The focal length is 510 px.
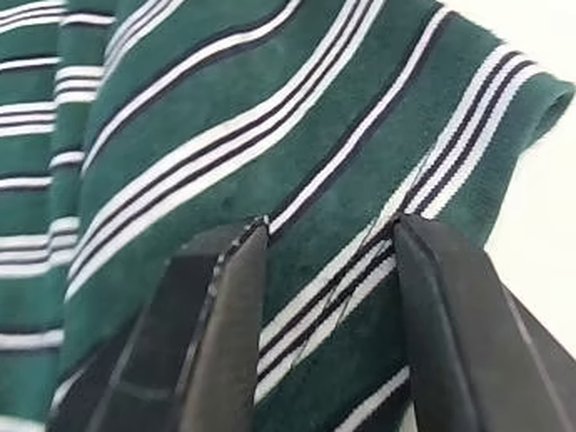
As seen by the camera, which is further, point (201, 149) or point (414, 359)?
point (201, 149)

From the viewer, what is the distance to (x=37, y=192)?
0.416 ft

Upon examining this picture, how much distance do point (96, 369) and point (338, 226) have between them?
55mm

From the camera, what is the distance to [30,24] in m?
0.15

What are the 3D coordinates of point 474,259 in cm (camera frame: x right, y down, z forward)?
(2.8, 0.6, 7.4)

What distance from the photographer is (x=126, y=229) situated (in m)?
0.11

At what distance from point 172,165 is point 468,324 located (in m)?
0.07

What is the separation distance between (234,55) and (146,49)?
0.073 ft

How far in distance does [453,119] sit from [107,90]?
8.1cm

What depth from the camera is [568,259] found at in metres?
0.10

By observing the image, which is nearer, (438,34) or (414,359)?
(414,359)

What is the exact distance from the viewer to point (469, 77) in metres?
0.11

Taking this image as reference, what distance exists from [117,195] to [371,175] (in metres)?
0.05

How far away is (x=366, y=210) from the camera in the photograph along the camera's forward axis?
0.10 meters

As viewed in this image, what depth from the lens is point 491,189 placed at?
102 mm

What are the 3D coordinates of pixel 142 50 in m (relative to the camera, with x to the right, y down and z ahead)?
(-0.035, -0.040, 0.124)

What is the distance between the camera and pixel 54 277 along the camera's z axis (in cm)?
11.5

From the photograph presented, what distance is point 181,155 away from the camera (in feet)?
0.36

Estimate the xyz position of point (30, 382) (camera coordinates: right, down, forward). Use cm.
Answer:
(-5.2, 3.4, 10.6)

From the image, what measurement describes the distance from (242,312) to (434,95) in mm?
66
